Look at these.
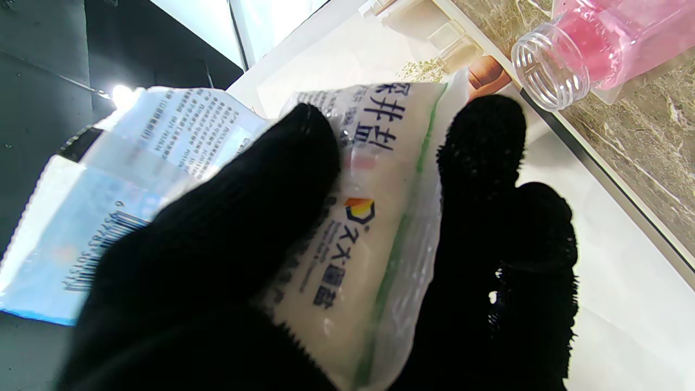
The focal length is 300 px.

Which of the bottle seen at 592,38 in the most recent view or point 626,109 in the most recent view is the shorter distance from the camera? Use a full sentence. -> Between the bottle seen at 592,38 in the most recent view and point 626,109 in the most recent view, the one that comes first in depth is the bottle seen at 592,38 in the most recent view.
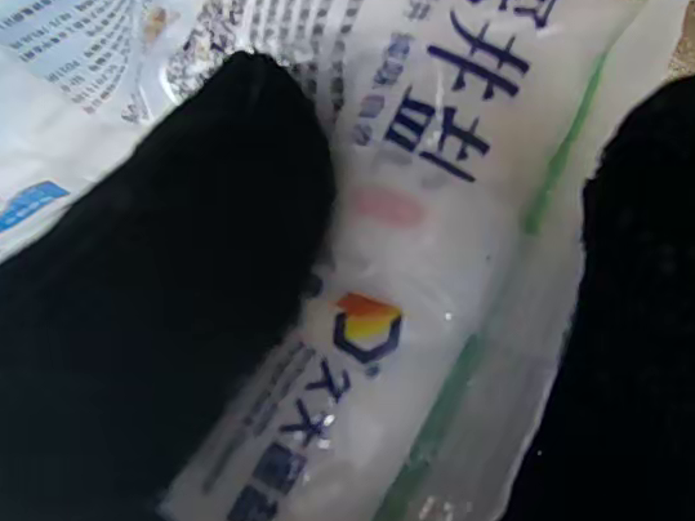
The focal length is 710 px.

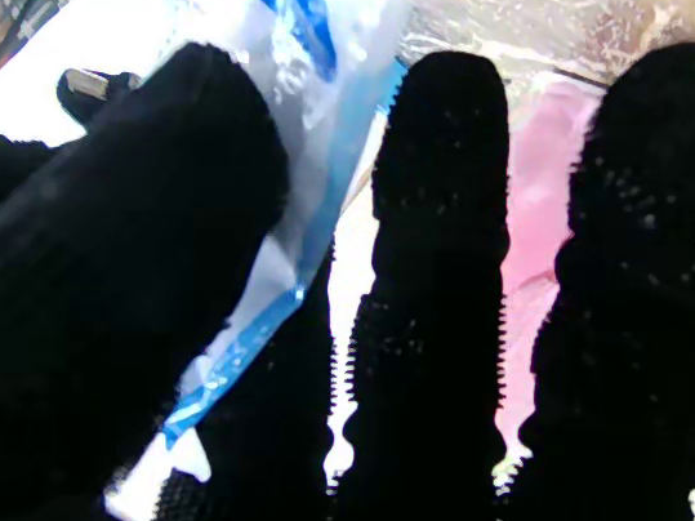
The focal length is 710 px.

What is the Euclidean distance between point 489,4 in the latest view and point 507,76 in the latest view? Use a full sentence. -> The vector from point 489,4 in the latest view to point 507,76 in the latest view has a length of 5.6 centimetres.
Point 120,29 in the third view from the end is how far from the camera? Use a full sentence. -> The image puts point 120,29 in the third view from the end at a depth of 250.0 centimetres.
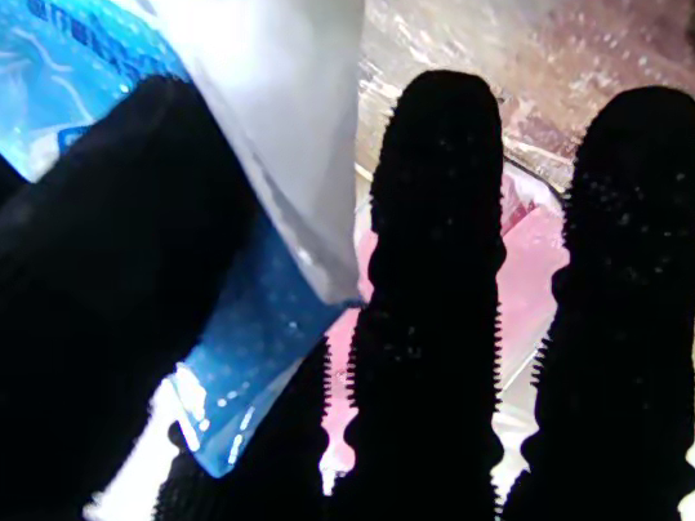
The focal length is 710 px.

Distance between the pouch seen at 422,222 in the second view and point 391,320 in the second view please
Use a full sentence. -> The 3D distance between the pouch seen at 422,222 in the second view and point 391,320 in the second view comes to 1.2 centimetres.
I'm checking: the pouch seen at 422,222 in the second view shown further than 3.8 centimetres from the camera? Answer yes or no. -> Yes.
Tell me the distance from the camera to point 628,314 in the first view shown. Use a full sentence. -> The range from the camera to point 628,314 in the first view shown is 46.2 centimetres.
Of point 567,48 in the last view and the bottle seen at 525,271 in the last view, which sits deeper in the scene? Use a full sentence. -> Of the pair point 567,48 in the last view and the bottle seen at 525,271 in the last view, the one farther out is the bottle seen at 525,271 in the last view.
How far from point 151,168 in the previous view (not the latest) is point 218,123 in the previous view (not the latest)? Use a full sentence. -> The 3D distance between point 218,123 in the previous view (not the latest) and point 151,168 in the previous view (not the latest) comes to 1.0 centimetres.
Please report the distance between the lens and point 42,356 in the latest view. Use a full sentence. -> Measured from the camera, point 42,356 in the latest view is 6.1 centimetres away.
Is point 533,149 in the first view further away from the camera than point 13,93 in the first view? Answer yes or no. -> No.
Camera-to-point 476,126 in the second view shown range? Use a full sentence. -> Point 476,126 in the second view shown sits 8.1 centimetres from the camera.
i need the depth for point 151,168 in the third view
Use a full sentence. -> Point 151,168 in the third view sits 7.1 centimetres from the camera.
